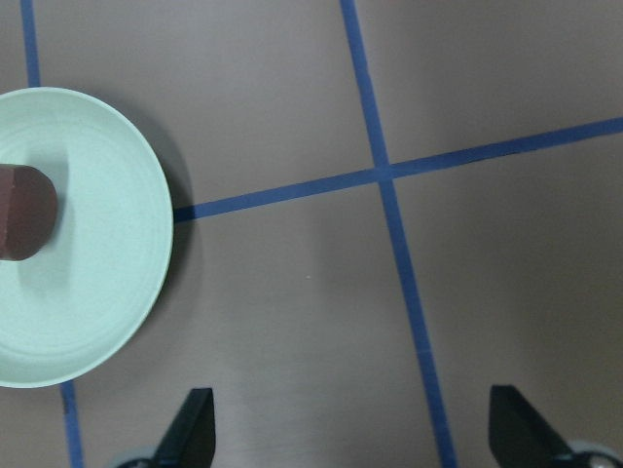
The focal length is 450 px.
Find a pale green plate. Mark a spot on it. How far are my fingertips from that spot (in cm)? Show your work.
Where the fingertips would meet: at (348, 397), depth ~ 16.0 cm
Pale green plate: at (74, 301), depth ~ 30.9 cm
Ahead = object depth - fingertip depth = 30.9 - 16.0 = 14.9 cm
Right of the fingertips ~ -17.8 cm
Down from the fingertips ~ -1.1 cm
Total distance = sqrt(ahead**2 + right**2 + down**2) = sqrt(14.9**2 + (-17.8)**2 + (-1.1)**2) = 23.2 cm
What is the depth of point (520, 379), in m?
0.278
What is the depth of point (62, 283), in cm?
31.2
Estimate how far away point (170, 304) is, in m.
0.306
